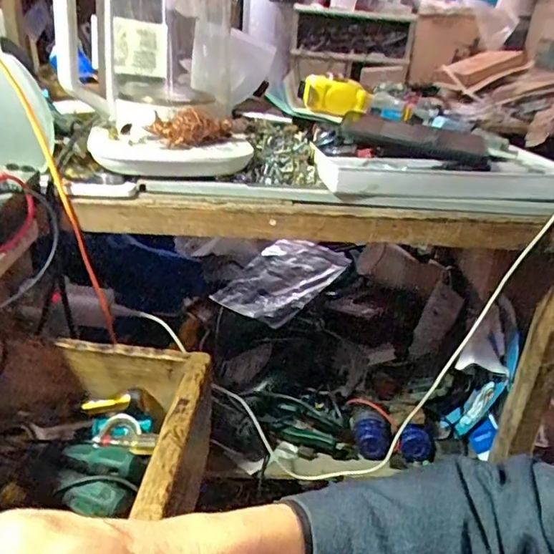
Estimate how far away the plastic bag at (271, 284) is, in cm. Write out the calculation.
Edge pixels: (209, 297), (350, 260)
Actual size ≈ 24.7 cm
Size in the image = √((350 − 209)² + (297 − 260)²) = 146 px
Focal length ≈ 540 px
Distance from the camera = focal length × actual size / size in the image = 540 × 24.7 / 146 = 91.4 cm
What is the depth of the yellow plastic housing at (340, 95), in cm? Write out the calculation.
Edge pixels: (302, 89), (370, 100)
Actual size ≈ 8.3 cm
Size in the image = √((370 − 302)² + (100 − 89)²) = 69 px
Distance from the camera = focal length × actual size / size in the image = 540 × 8.3 / 69 = 65.0 cm
